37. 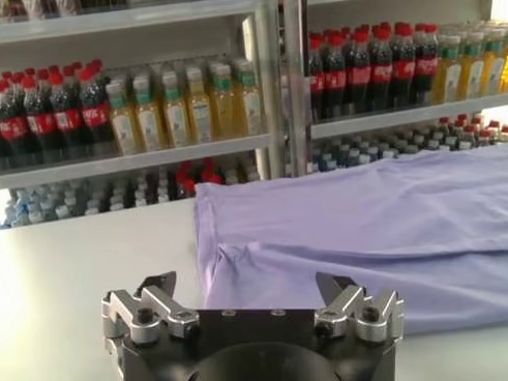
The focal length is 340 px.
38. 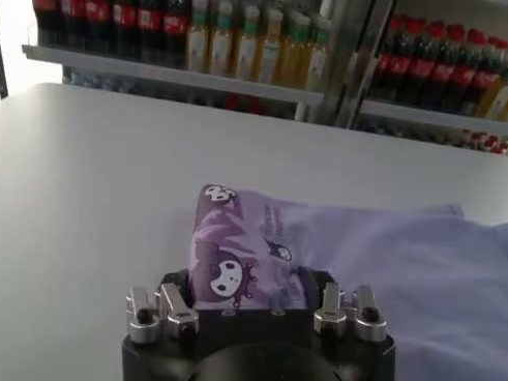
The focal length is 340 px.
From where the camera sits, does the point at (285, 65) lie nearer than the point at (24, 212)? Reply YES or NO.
NO
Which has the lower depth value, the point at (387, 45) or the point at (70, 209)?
the point at (70, 209)
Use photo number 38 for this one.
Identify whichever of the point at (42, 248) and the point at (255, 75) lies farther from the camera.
the point at (255, 75)
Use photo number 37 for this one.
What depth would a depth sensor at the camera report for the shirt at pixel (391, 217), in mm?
382 mm
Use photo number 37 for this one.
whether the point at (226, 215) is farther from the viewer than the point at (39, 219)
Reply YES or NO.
NO
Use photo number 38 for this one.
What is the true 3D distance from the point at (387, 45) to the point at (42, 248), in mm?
1084 mm
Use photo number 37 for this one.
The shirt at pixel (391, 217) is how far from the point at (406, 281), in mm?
105 mm
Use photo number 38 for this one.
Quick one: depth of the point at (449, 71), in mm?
1097 mm
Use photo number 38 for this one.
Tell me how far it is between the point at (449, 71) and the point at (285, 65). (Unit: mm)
514 mm
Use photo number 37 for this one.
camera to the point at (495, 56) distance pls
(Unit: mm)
1077 mm
